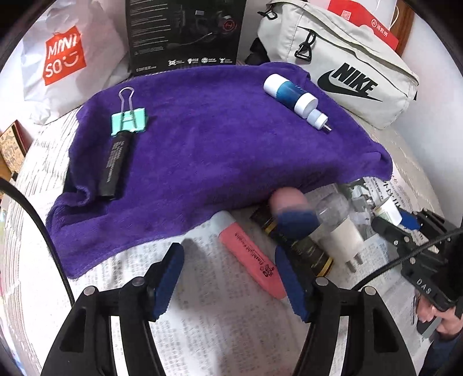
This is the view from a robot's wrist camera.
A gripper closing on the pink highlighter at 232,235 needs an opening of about 0.6 inches.
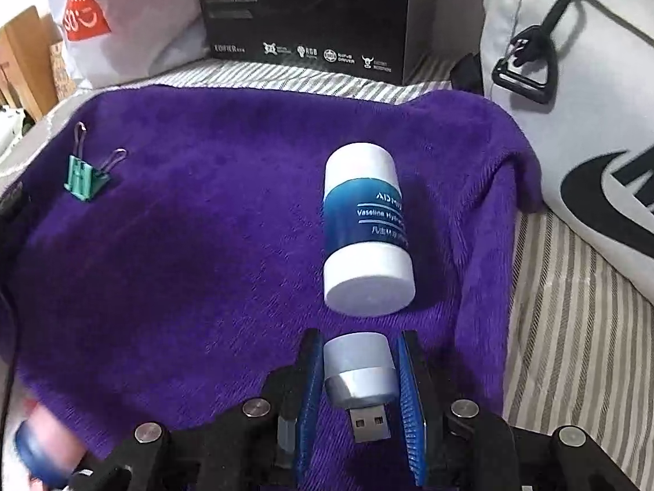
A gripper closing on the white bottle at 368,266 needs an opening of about 1.3 inches.
